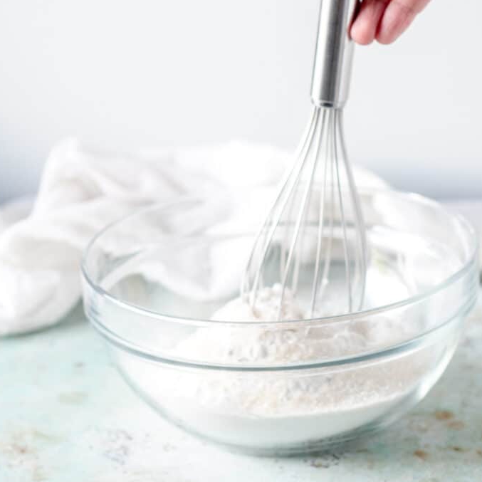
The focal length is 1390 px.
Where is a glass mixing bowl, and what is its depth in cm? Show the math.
Pixel: (283, 357)
Endpoints: (92, 322), (461, 326)
Size in pixels = √((461 - 92)² + (326 - 322)²) = 369 px
Actual size ≈ 19.1 cm
Depth = focal length · actual size / size in pixels = 1390 · 19.1 / 369 = 71.9 cm
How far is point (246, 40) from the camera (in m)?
1.06
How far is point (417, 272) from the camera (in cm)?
86.2
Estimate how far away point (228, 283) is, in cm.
87.4
